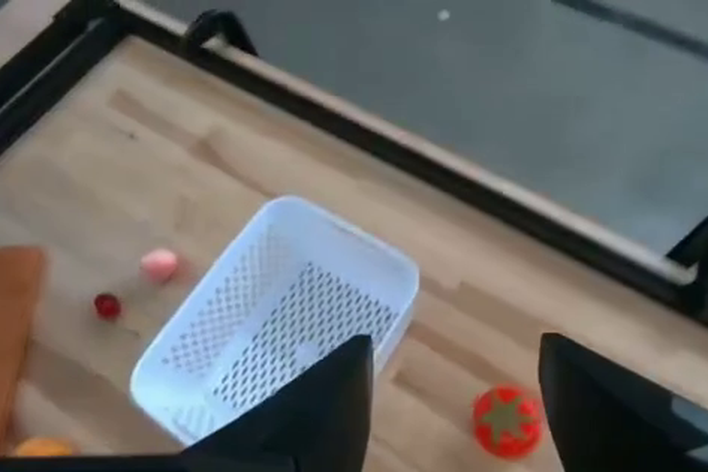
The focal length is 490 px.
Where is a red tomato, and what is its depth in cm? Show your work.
Pixel: (506, 421)
Opposite edges: (506, 385), (506, 459)
Size in the image = 459 - 385 = 74 px
Physical size ≈ 5.4 cm
Distance = focal length · physical size / size in the image = 490 · 5.4 / 74 = 35.8 cm
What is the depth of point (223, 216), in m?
0.497
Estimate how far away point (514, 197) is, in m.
0.476
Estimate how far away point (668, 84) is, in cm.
159.2
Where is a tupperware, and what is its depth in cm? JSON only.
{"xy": [280, 333], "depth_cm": 44.4}
